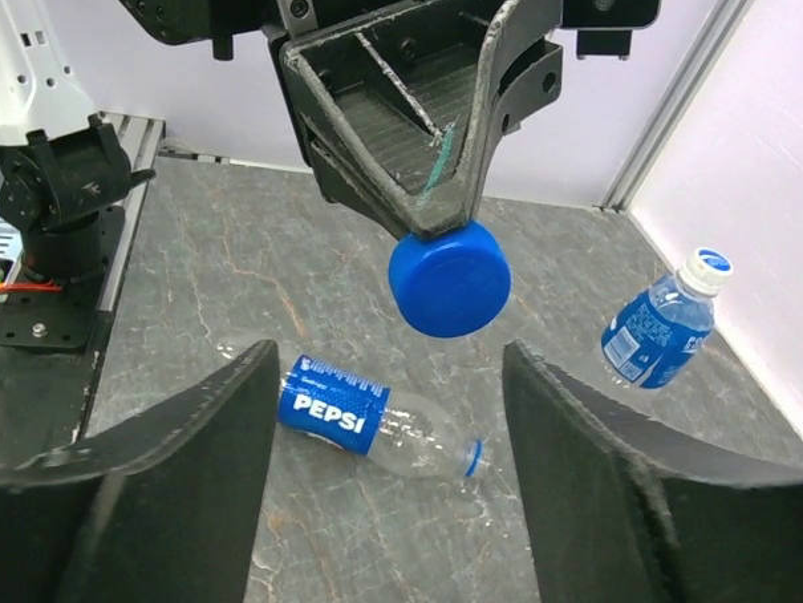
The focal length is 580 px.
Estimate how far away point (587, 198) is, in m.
0.972
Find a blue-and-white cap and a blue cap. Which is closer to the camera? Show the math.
Blue-and-white cap: pixel (706, 270), depth ≈ 41.0 cm
Blue cap: pixel (447, 271), depth ≈ 13.8 cm
Compare the depths: 13.8 < 41.0
Answer: blue cap
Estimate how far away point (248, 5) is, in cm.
27.2
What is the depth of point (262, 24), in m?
0.280
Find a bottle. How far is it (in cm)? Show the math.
Pixel: (658, 330)
Endpoints: (617, 374), (729, 262)
Size in pixels = √((729 − 617)² + (374 − 262)²) = 158 px
Physical size ≈ 12.1 cm
Depth = focal length × physical size ÷ size in pixels = 580 × 12.1 ÷ 158 = 44.4 cm
